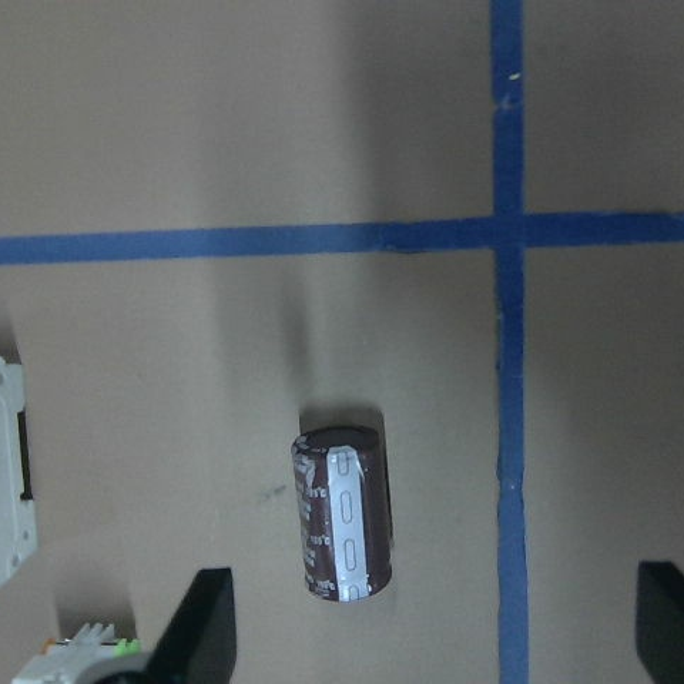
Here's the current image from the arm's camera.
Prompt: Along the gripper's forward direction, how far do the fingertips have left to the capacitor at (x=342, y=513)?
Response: 4.8 centimetres forward.

